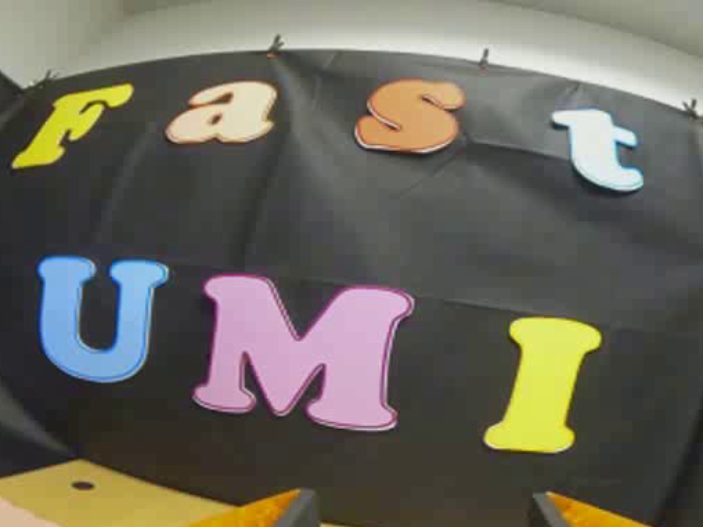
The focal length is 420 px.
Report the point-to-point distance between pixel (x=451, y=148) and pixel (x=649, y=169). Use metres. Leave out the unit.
0.424

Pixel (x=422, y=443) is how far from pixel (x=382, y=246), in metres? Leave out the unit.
0.392

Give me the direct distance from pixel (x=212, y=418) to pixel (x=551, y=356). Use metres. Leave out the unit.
0.640

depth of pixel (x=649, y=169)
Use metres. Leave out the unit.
0.690

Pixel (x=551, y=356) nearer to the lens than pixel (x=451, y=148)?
Yes

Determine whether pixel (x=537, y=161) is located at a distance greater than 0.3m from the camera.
Yes

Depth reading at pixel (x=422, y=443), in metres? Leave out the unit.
0.652

